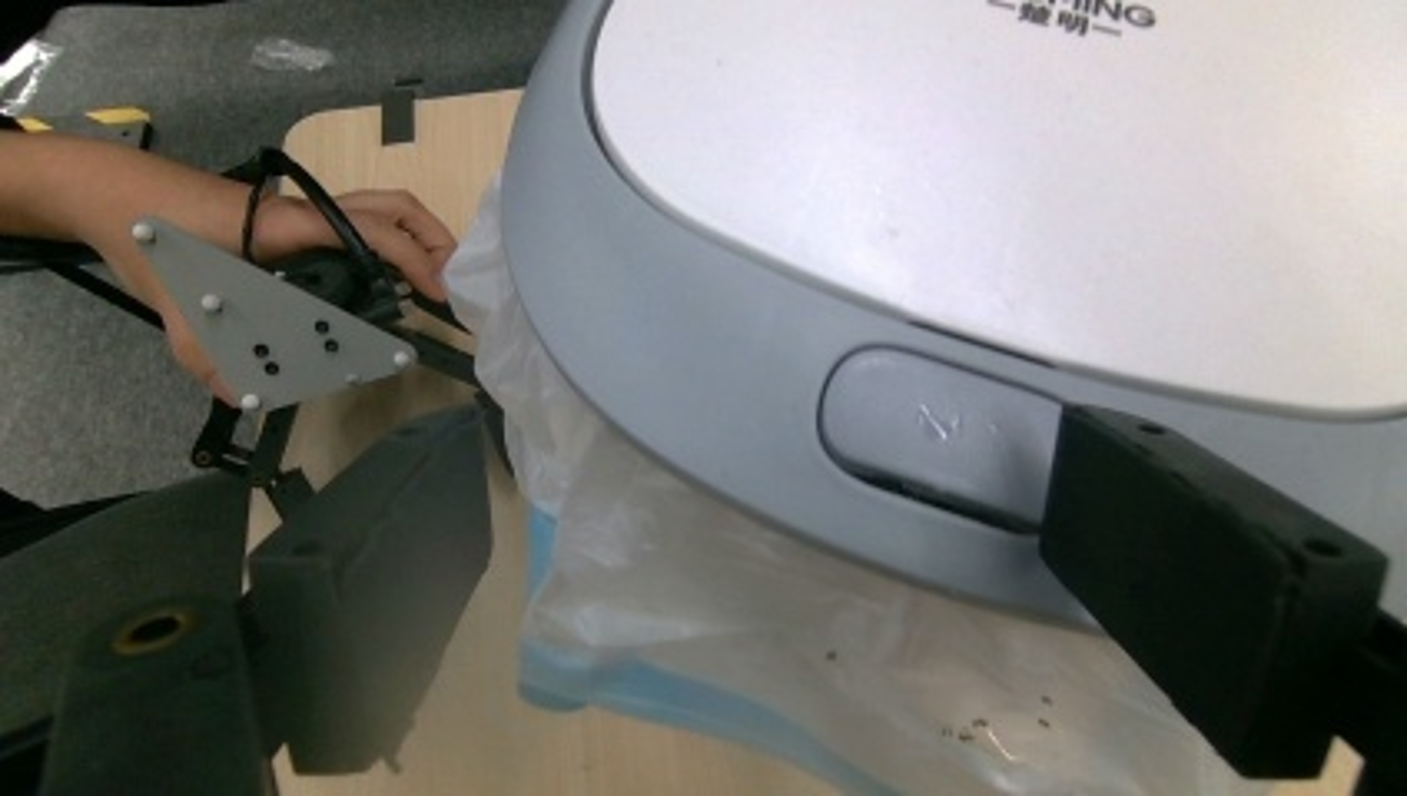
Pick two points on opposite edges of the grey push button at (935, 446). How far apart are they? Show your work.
Physical size ≈ 2.0 cm
Opposite edges: (919, 496), (961, 370)
Size in pixels = √((961 - 919)² + (496 - 370)²) = 133 px
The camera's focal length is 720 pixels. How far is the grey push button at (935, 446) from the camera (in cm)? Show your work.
Depth = focal length · physical size / size in pixels = 720 · 2.0 / 133 = 10.8 cm
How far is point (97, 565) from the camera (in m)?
0.398
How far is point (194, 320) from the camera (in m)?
0.240
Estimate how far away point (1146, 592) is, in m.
0.071
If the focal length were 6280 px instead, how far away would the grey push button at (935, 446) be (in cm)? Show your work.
Depth = focal length · physical size / size in pixels = 6280 · 2.0 / 133 = 94.4 cm
